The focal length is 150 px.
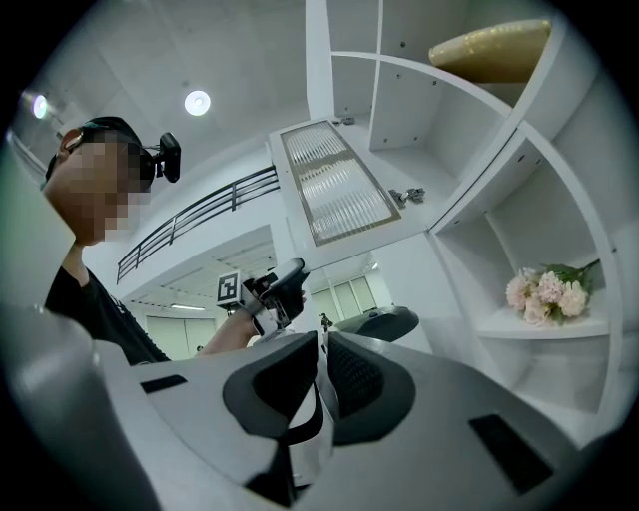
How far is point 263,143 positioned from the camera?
304.7 cm

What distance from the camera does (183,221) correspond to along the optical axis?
7.857 feet

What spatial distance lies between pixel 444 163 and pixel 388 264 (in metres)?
0.96

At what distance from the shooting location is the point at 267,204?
193.5cm

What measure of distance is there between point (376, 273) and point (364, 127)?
5379 millimetres

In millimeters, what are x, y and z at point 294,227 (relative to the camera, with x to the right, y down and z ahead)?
(-65, -73, 357)

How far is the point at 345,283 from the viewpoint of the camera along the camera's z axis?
5.39 meters

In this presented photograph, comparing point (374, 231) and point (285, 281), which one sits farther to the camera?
point (374, 231)

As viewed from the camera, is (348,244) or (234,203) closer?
(348,244)

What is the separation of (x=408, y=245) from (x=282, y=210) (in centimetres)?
155.7

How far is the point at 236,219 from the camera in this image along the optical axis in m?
1.95

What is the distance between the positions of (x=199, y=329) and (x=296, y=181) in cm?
715.0

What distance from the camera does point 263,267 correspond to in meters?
3.46

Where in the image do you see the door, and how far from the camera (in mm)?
(335, 185), 386 mm

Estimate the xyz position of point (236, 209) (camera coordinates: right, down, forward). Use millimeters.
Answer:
(-1406, -798, 2243)

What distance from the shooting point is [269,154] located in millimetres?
3028

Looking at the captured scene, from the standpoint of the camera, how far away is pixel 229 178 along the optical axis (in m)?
2.86

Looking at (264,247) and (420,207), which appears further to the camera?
(264,247)
